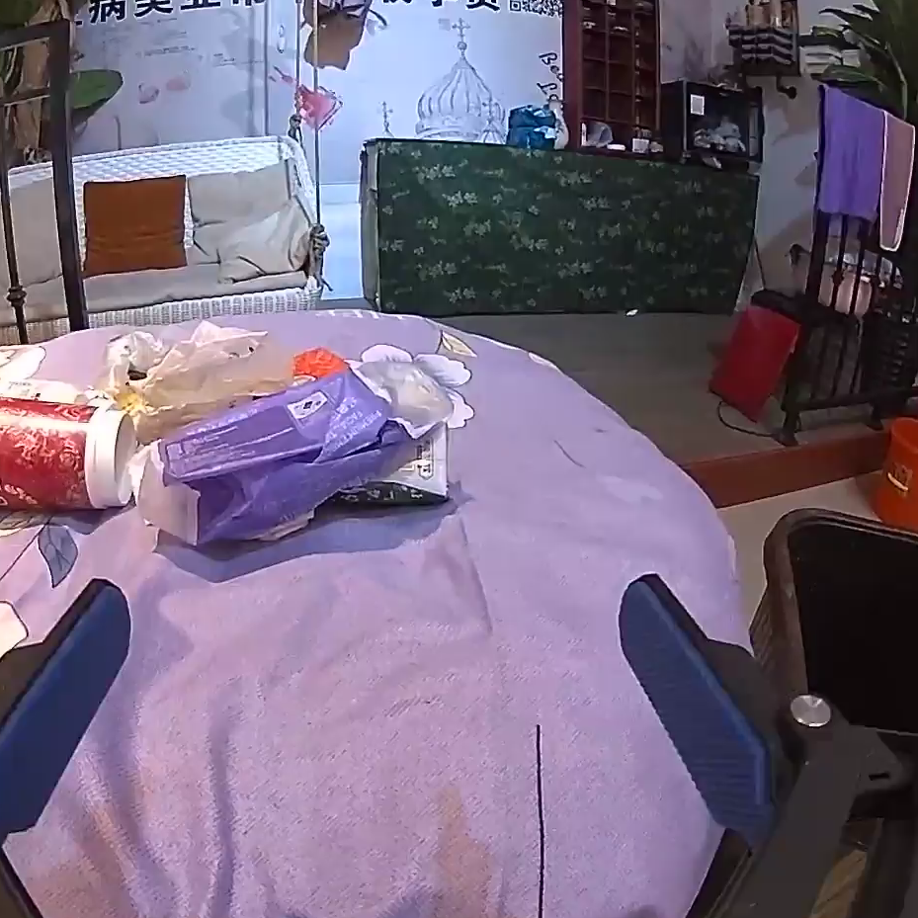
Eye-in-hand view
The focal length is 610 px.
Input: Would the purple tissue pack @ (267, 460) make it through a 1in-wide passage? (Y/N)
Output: N.
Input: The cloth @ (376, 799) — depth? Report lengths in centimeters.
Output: Roughly 19.0cm.
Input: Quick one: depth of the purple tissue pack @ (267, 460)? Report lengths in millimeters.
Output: Roughly 306mm.
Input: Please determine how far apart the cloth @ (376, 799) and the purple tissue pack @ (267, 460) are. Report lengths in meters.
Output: Roughly 0.174m.
